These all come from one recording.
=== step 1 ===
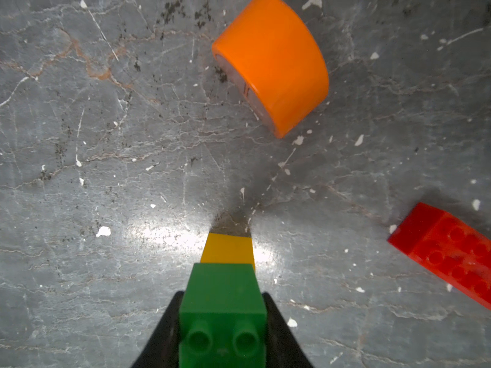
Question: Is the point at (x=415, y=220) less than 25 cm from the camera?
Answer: Yes.

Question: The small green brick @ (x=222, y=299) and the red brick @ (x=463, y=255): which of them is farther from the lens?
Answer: The red brick.

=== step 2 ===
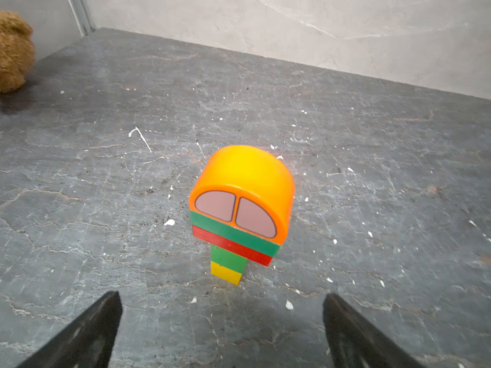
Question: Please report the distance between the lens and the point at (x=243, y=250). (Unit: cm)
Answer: 15 cm.

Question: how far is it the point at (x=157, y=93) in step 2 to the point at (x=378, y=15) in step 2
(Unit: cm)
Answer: 52 cm.

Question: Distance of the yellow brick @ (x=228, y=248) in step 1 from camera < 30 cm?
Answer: Yes.

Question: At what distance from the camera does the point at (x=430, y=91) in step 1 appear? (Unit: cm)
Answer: 14 cm.

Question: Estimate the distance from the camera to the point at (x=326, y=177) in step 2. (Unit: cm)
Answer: 33 cm.

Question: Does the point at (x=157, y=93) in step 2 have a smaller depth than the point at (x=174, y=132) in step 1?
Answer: No.

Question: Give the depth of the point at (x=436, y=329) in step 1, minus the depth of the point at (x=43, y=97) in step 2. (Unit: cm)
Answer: -20 cm.

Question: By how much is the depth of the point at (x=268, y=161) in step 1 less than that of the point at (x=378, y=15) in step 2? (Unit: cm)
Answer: 36 cm.

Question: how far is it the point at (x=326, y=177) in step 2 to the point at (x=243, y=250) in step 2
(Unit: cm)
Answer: 23 cm.

